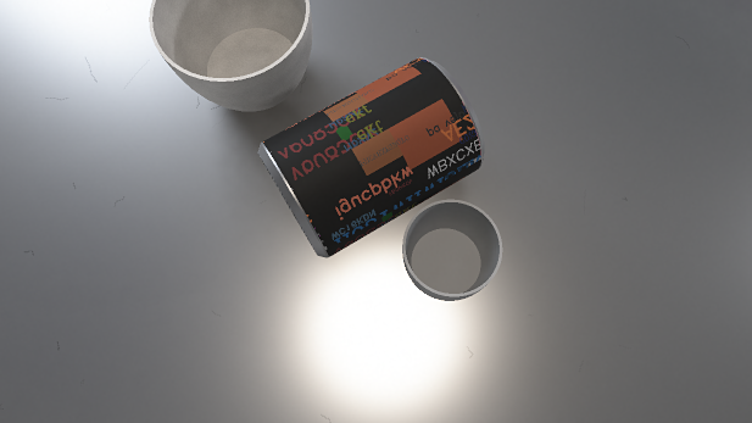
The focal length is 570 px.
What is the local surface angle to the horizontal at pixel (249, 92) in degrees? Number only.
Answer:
85
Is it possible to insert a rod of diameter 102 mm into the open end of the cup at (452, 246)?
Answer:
no
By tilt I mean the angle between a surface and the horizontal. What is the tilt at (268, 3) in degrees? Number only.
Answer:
74
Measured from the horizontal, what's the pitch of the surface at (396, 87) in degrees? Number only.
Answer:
25
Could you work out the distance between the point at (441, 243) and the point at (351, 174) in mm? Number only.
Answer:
85
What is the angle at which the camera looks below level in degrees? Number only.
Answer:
72
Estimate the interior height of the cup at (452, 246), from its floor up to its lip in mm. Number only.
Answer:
38
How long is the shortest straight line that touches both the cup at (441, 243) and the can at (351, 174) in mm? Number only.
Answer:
5
